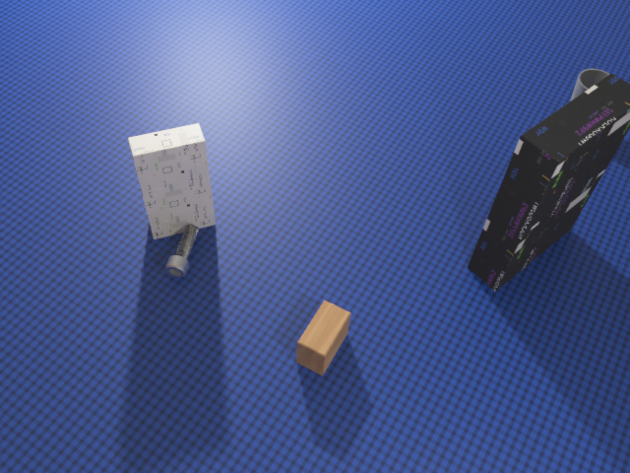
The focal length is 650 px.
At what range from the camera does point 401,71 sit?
1254mm

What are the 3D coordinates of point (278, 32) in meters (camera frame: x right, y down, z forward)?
(-0.074, -0.410, 1.312)

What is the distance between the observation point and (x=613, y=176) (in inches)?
43.72

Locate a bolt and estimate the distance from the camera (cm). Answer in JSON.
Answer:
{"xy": [182, 252], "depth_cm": 94.7}

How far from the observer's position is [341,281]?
95.8cm

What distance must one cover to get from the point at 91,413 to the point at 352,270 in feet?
1.336

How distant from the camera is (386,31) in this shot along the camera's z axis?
1.330m

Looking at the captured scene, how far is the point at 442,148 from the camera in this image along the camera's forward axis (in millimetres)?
1134

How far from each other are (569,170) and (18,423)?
29.36 inches

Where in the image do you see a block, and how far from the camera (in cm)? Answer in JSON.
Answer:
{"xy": [323, 337], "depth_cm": 83.6}

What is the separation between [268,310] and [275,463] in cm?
21.4

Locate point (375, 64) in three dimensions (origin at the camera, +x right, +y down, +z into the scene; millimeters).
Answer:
(117, -332, 1263)

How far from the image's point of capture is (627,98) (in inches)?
32.01

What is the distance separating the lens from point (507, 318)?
0.933 meters

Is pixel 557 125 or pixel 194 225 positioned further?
pixel 194 225

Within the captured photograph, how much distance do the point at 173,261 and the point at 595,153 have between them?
1.906 ft

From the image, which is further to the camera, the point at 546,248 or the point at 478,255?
the point at 546,248

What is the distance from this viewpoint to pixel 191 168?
89.8 cm

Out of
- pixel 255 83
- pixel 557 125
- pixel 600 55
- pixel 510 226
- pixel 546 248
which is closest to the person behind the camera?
pixel 557 125
